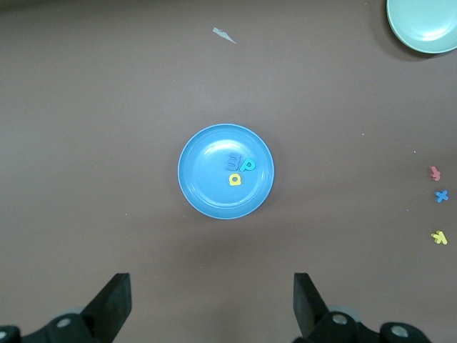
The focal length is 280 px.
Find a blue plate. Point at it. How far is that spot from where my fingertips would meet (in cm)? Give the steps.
Where the fingertips would meet: pixel (213, 279), depth: about 16.4 cm
Blue plate: pixel (207, 190), depth: about 58.9 cm
Ahead = object depth - fingertip depth = 58.9 - 16.4 = 42.5 cm
Right of the fingertips: about -3.9 cm
Down from the fingertips: about -2.9 cm
Straight-line distance = sqrt(ahead^2 + right^2 + down^2) = sqrt(42.5^2 + (-3.9)^2 + (-2.9)^2) = 42.8 cm
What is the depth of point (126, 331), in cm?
63.0
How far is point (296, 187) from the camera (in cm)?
59.9
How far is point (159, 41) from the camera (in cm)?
56.2
